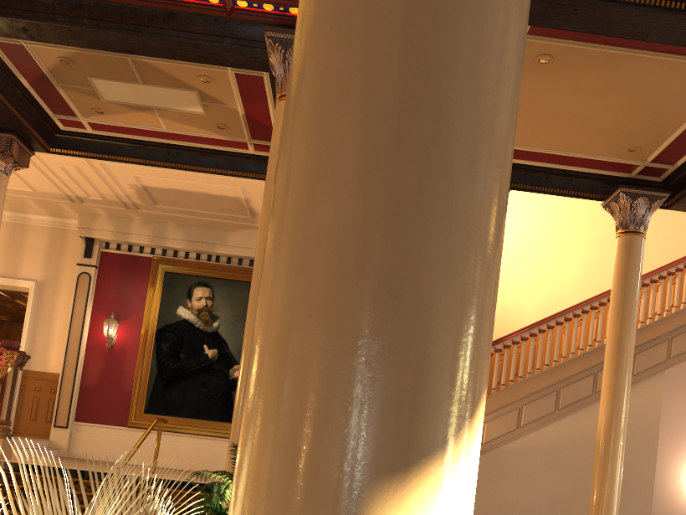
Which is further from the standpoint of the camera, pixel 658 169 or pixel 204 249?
pixel 204 249

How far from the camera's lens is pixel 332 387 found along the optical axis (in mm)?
891

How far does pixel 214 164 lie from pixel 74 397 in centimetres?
629

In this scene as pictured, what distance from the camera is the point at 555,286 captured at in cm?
1531

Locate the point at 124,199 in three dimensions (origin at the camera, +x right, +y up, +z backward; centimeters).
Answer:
(-398, 100, -1387)

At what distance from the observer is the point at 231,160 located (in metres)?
10.8

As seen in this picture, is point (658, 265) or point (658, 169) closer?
point (658, 169)

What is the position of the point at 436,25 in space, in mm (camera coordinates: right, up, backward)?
(118, 293, -1014)

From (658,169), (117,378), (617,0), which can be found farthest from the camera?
(117,378)

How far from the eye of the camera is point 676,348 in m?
11.1

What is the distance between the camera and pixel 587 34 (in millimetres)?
7134

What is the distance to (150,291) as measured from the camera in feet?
48.9

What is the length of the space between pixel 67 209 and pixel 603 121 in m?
10.5

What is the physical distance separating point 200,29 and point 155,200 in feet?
21.4

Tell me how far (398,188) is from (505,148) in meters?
0.20

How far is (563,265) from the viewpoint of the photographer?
15.4 meters

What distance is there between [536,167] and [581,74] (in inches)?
88.1

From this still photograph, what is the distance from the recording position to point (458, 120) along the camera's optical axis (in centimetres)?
100

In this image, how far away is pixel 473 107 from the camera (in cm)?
101

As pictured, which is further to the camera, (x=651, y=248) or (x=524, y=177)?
(x=651, y=248)

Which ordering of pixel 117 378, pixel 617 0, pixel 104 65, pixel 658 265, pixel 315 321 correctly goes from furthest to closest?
pixel 658 265
pixel 117 378
pixel 104 65
pixel 617 0
pixel 315 321

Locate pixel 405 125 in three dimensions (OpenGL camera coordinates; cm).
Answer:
(8, 16, -97)

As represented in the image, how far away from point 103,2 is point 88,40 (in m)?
0.43
